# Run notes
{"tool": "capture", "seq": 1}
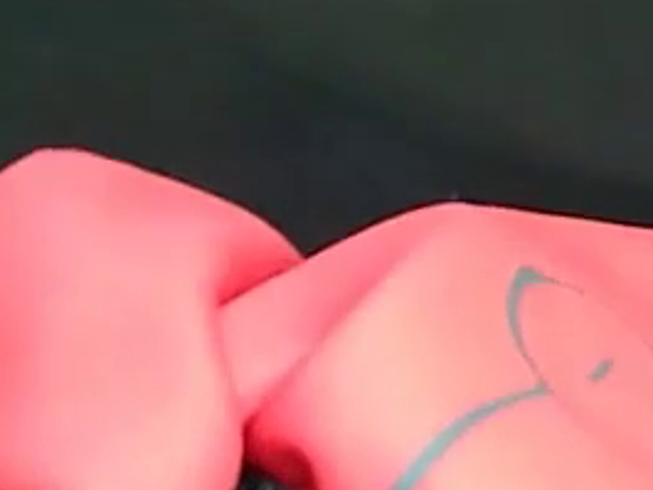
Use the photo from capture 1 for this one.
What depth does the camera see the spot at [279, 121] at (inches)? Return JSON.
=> {"answer_in": 7.6}
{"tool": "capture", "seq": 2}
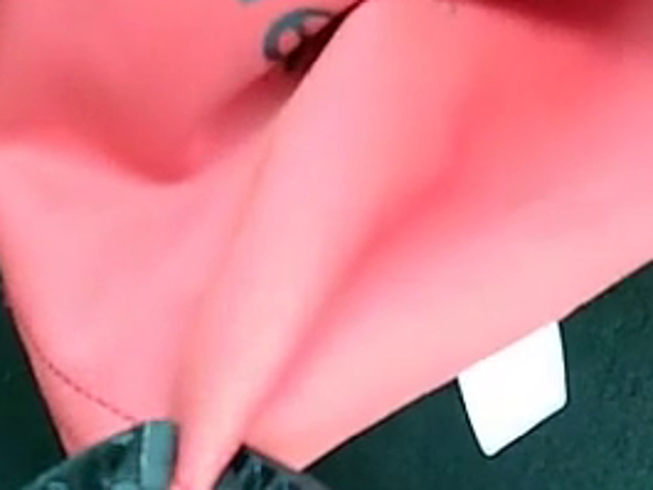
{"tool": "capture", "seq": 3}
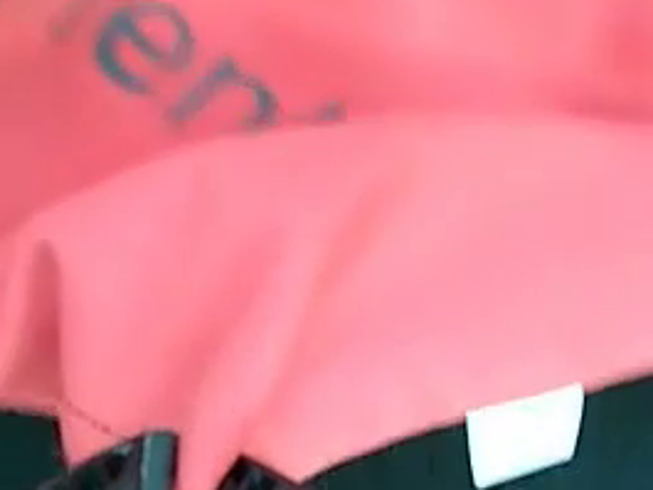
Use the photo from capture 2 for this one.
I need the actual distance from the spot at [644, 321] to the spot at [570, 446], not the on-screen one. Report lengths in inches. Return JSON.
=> {"answer_in": 1.3}
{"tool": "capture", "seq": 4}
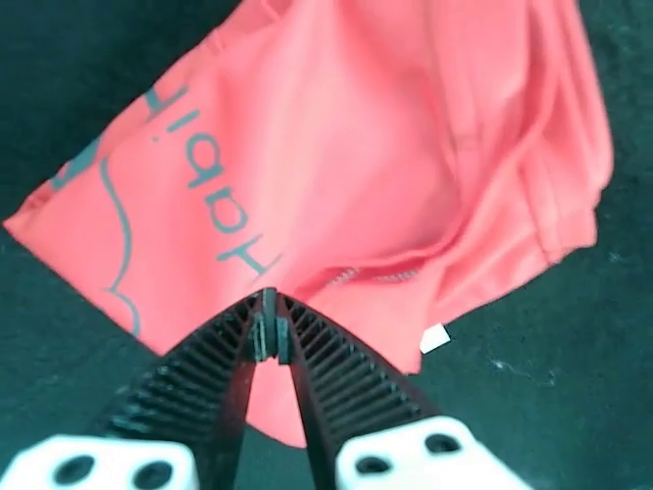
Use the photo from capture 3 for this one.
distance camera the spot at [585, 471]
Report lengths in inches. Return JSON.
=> {"answer_in": 7.2}
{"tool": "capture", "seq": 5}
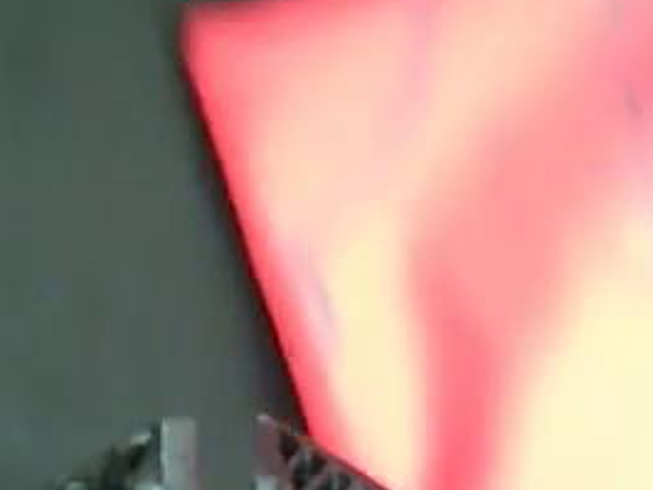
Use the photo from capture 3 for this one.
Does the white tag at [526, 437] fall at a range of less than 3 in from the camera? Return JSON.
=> {"answer": false}
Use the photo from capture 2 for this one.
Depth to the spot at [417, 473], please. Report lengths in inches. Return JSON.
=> {"answer_in": 10.2}
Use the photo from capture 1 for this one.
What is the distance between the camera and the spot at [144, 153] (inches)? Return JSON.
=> {"answer_in": 7.6}
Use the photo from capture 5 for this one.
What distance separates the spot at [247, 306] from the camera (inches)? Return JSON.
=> {"answer_in": 8.0}
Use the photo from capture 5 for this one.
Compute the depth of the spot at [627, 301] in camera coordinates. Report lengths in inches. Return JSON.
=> {"answer_in": 8.0}
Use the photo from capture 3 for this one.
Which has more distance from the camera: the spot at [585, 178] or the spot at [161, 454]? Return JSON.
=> {"answer": "spot at [585, 178]"}
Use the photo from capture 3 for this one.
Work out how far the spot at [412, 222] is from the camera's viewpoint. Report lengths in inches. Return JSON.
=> {"answer_in": 6.0}
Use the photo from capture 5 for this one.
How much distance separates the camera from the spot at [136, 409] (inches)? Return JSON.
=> {"answer_in": 8.1}
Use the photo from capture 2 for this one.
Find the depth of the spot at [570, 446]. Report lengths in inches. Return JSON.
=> {"answer_in": 10.1}
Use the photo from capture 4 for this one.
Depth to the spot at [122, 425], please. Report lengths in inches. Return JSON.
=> {"answer_in": 3.2}
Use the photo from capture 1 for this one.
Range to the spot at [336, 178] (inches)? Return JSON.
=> {"answer_in": 7.6}
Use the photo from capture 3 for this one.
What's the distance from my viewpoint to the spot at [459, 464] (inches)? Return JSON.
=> {"answer_in": 7.1}
